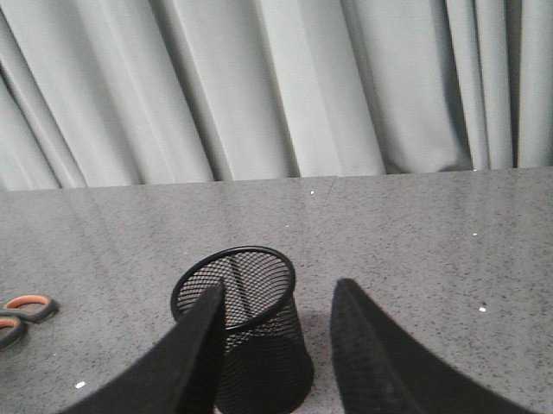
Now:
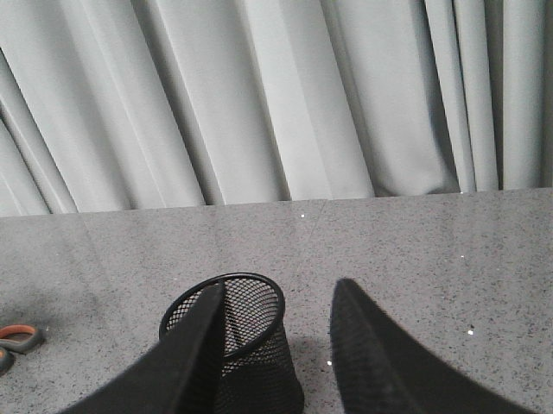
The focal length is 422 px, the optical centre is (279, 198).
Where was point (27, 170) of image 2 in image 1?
[36, 143]
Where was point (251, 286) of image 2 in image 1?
[262, 260]
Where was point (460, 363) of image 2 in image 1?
[471, 339]
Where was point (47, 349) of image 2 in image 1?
[60, 319]
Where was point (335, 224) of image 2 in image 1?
[345, 201]
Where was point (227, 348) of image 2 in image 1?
[237, 321]
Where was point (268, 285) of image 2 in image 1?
[278, 259]
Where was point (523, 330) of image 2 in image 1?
[536, 308]
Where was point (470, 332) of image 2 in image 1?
[482, 309]
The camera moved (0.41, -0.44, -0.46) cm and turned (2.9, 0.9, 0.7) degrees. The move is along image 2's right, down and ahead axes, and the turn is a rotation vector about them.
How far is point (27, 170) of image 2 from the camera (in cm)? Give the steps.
Same point in image 1: (36, 143)
Lens distortion: small
With the camera's turn undone = (36, 143) rotated by (-2.9, -0.9, -0.7) degrees = (28, 167)
Disparity in y = 167 − 170 = -3 px, too small to triangulate
Estimated depth ≈ 80.8 cm
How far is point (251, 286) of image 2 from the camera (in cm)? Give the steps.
Same point in image 1: (262, 260)
Lens distortion: small
With the camera's turn undone = (262, 260) rotated by (-2.9, -0.9, -0.7) degrees = (256, 282)
Disparity in x = 256 − 251 = 5 px, too small to triangulate
Estimated depth ≈ 33.3 cm
